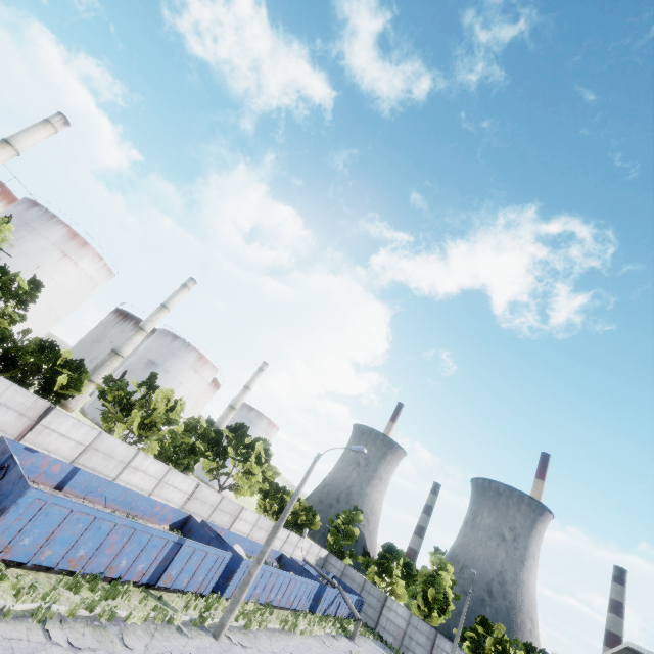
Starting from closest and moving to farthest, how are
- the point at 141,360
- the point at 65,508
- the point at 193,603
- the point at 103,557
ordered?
1. the point at 65,508
2. the point at 103,557
3. the point at 193,603
4. the point at 141,360

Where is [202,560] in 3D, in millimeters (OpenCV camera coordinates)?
(-6354, 11949, 16734)

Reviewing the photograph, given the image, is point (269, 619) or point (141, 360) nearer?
point (269, 619)

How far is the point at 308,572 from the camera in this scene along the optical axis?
96.1 ft

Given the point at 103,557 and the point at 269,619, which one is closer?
the point at 103,557

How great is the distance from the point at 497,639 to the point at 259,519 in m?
28.6

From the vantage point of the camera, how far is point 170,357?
177 ft

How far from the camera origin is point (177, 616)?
13.6 metres

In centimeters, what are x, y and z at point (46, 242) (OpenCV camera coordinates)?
(-3262, -980, 3803)

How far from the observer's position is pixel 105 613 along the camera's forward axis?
437 inches

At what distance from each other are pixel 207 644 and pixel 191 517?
7958 millimetres

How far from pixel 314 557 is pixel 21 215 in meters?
53.1

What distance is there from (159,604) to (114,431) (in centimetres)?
1247

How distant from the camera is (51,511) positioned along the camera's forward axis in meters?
11.1

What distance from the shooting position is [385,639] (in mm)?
35188

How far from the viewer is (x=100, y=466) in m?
18.7

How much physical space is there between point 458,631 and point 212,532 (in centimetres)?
2919

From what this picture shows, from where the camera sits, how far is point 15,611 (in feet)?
30.2

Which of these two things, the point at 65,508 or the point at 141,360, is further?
the point at 141,360

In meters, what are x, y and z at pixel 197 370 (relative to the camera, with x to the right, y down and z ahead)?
(-22.21, 7.46, 56.19)

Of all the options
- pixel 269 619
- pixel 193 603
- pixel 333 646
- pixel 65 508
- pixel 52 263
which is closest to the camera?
pixel 65 508

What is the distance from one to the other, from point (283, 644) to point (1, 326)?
2494 centimetres

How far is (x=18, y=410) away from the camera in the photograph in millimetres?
15422
